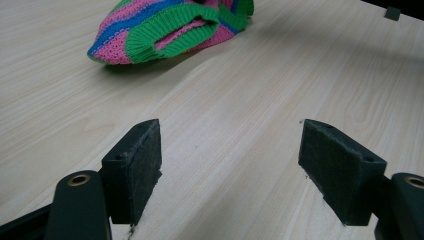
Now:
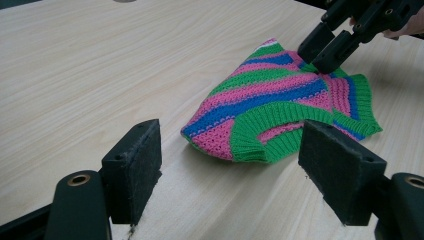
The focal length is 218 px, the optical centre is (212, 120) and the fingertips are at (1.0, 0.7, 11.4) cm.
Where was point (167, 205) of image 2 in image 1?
[159, 197]
